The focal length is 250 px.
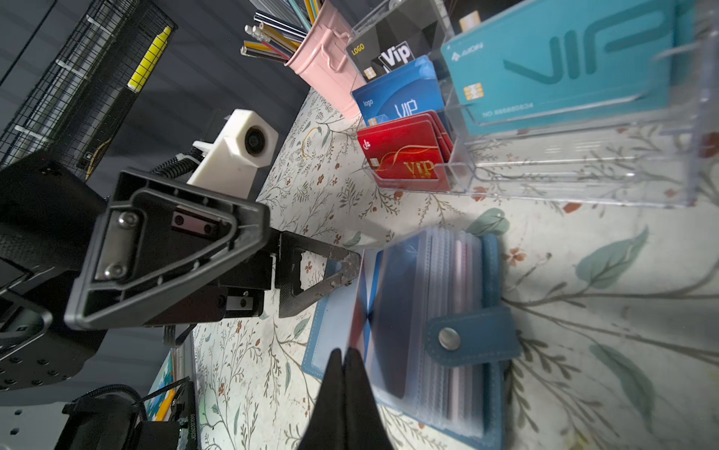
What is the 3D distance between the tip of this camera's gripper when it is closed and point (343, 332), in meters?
0.100

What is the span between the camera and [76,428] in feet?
0.942

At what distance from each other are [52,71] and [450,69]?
65.2cm

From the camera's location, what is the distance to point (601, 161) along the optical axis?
0.132 meters

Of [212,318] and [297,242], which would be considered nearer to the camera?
[212,318]

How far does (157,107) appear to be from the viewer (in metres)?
0.536

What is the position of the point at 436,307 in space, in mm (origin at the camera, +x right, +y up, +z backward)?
(48, -44, -135)

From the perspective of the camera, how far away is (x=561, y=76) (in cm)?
11.9

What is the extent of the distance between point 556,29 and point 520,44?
0.55 inches

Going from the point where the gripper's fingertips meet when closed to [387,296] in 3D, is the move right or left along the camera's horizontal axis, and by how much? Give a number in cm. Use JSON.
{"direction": "right", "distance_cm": 2.9}

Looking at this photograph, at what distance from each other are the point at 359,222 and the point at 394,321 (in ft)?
0.433

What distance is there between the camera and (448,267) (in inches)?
5.68

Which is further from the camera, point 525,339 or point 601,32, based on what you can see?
point 525,339

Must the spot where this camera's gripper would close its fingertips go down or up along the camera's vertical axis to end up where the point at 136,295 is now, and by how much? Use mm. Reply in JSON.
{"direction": "up", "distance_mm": 23}

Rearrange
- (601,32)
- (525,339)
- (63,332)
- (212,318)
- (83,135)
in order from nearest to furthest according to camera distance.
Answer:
(601,32) → (525,339) → (212,318) → (63,332) → (83,135)

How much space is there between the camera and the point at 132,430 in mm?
334

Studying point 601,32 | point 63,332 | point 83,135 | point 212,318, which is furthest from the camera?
point 83,135

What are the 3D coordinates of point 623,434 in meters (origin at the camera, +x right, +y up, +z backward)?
(0.105, -0.076, -0.095)

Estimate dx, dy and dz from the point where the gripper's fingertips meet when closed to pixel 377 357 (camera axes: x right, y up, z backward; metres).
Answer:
(0.020, -0.030, -0.063)

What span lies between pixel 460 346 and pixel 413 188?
13.4 centimetres

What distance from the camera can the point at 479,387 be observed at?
122 millimetres

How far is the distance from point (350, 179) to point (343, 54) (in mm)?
150

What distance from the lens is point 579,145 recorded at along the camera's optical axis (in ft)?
0.467

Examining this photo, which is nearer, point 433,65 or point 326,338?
point 433,65

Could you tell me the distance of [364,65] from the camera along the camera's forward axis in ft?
0.723

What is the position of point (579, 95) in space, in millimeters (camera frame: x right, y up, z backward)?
(110, 55, -119)

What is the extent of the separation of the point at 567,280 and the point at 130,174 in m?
0.215
